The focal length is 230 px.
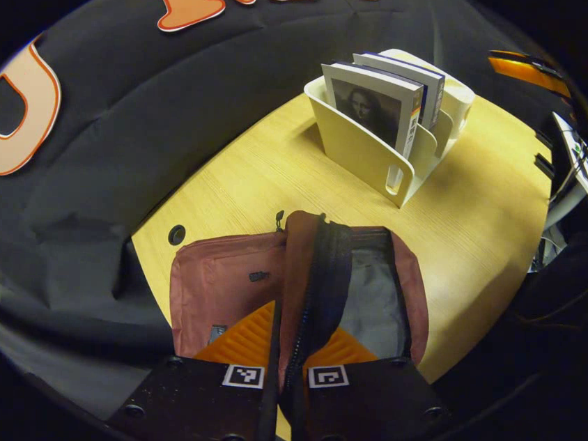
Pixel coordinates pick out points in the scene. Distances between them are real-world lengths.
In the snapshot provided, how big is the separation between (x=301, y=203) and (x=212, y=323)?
1.001 ft

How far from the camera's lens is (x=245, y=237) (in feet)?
1.126

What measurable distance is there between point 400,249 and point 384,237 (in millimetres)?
38

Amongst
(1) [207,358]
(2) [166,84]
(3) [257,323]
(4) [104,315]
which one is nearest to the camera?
(1) [207,358]

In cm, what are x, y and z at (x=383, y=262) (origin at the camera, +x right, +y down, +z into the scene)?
(14.8, 7.8, 34.2)

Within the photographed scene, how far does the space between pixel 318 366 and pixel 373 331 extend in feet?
0.924

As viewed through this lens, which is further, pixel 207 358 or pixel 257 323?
pixel 257 323

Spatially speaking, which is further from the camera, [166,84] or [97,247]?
[97,247]

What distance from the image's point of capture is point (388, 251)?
34.6cm

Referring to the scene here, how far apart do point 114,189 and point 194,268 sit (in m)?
0.282

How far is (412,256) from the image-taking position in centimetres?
32.4

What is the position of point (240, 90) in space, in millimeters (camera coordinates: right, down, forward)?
(-113, -326, 405)

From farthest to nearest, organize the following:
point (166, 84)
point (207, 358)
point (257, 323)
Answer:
point (166, 84)
point (257, 323)
point (207, 358)

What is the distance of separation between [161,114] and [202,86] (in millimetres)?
102

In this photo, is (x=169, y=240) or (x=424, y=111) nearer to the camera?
(x=424, y=111)

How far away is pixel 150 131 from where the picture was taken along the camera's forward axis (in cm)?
33.5

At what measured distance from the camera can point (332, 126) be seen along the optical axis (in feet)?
1.160

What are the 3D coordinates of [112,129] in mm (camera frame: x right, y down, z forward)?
(-325, -188, 270)

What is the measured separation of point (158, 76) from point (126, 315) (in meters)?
0.650

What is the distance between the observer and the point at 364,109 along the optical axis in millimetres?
304

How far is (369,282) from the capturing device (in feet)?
1.090

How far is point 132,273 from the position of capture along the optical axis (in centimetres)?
47.7

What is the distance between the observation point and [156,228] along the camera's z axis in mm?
500
